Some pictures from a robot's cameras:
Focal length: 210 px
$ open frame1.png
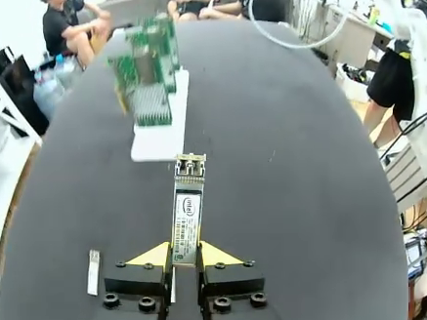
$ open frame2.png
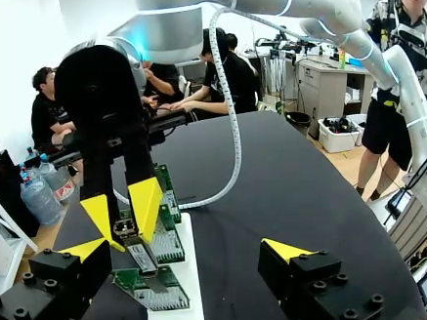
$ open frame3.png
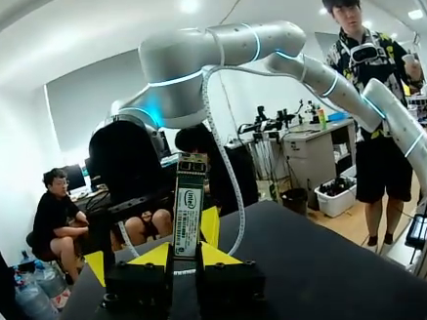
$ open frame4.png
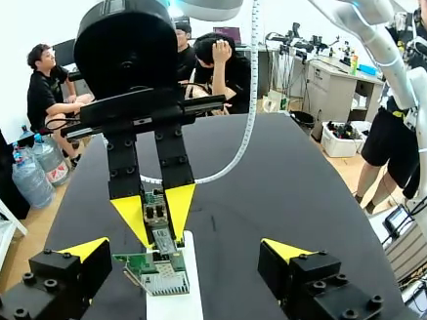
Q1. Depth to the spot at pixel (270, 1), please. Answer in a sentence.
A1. The depth of the spot at pixel (270, 1) is 203.3 cm.

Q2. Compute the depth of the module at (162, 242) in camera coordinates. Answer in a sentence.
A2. Judging by eye, the module at (162, 242) is 15.6 cm from the camera.

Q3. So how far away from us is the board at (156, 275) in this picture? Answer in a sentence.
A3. The z-distance from the camera to the board at (156, 275) is 19.0 cm.

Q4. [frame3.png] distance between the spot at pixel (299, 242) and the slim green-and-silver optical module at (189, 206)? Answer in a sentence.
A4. The spot at pixel (299, 242) and the slim green-and-silver optical module at (189, 206) sit about 43.0 cm from each other.

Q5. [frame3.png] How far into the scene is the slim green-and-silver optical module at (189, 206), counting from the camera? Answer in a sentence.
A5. The camera is separated from the slim green-and-silver optical module at (189, 206) by 10.1 cm.

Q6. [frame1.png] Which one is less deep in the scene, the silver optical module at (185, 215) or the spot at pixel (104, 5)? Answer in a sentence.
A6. Between the silver optical module at (185, 215) and the spot at pixel (104, 5), the lens is nearest to the silver optical module at (185, 215).

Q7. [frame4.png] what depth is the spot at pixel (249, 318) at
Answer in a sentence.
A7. The depth at the spot at pixel (249, 318) is 22.7 cm.

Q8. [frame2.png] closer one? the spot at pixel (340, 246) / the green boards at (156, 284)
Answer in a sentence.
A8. Checking the spot at pixel (340, 246) against the green boards at (156, 284), the one with less depth is the green boards at (156, 284).

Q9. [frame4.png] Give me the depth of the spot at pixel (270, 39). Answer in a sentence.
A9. The photo places the spot at pixel (270, 39) at a depth of 203.9 cm.

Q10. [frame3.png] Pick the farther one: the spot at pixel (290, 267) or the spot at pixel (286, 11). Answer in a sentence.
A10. Checking the spot at pixel (290, 267) against the spot at pixel (286, 11), the farther from the camera turns out to be the spot at pixel (286, 11).

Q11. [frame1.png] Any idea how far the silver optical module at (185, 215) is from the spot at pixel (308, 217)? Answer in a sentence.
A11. The real-world distance between the silver optical module at (185, 215) and the spot at pixel (308, 217) is approximately 20.6 cm.

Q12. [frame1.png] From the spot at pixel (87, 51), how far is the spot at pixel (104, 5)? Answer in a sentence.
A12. The Euclidean distance from the spot at pixel (87, 51) to the spot at pixel (104, 5) measures 95.9 cm.

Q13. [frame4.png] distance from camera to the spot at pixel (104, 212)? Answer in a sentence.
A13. Relative to the camera, the spot at pixel (104, 212) sits at a depth of 36.8 cm.

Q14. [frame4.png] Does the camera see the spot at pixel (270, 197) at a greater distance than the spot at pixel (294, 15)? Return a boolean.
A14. false

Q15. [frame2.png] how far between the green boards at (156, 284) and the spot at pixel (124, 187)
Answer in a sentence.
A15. Going straight from the green boards at (156, 284) to the spot at pixel (124, 187) covers 36.2 cm.

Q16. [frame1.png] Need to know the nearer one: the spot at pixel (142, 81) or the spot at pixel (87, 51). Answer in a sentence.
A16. Between the spot at pixel (142, 81) and the spot at pixel (87, 51), the one closer to the camera is the spot at pixel (142, 81).

